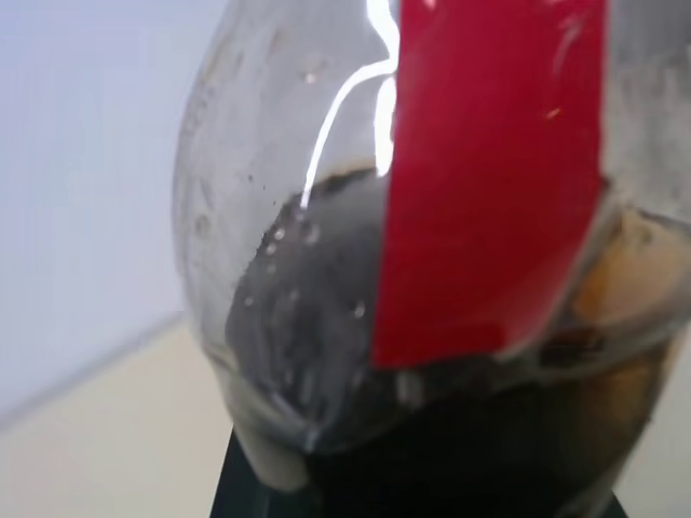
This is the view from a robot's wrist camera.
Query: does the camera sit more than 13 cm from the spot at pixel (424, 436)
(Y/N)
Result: N
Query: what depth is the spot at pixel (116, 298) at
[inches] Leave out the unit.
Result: 19.0
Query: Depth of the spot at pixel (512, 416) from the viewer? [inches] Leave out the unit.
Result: 3.3
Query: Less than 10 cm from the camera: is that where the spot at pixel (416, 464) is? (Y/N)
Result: Y
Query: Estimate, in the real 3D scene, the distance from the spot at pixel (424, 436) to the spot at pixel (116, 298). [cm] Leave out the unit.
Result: 49.5
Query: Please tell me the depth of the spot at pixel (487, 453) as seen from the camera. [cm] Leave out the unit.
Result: 7.1
